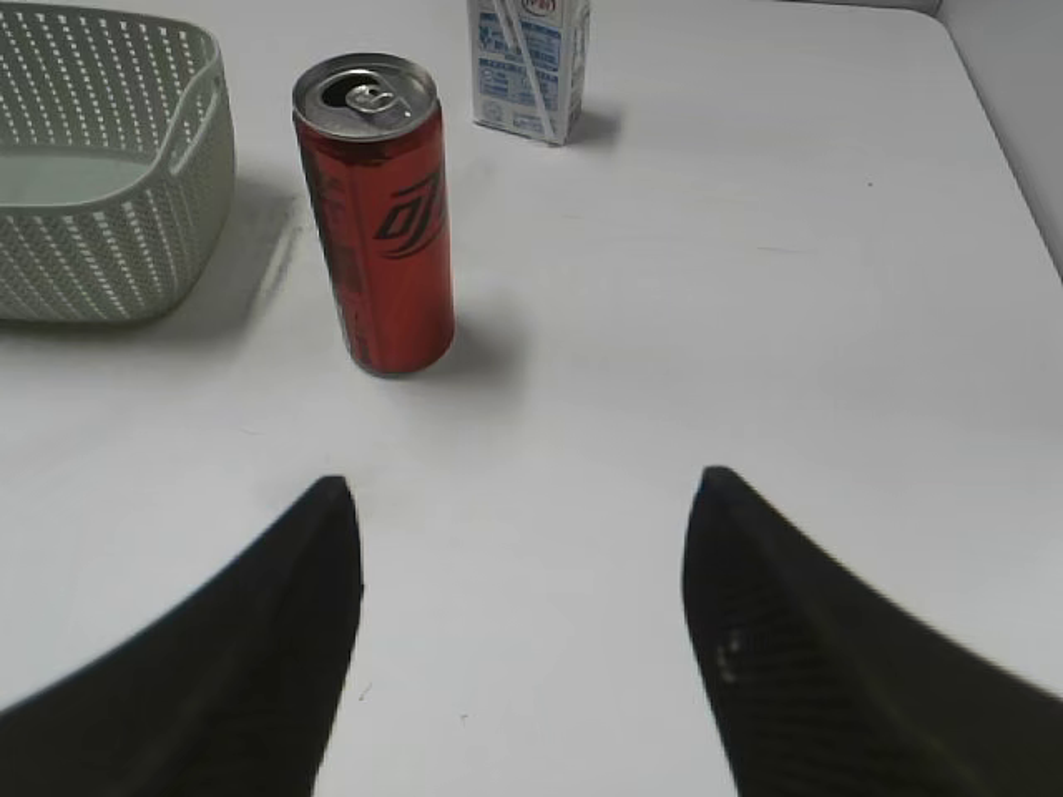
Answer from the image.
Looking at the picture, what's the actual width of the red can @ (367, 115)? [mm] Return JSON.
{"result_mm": 51}
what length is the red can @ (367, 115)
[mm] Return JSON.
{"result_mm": 139}
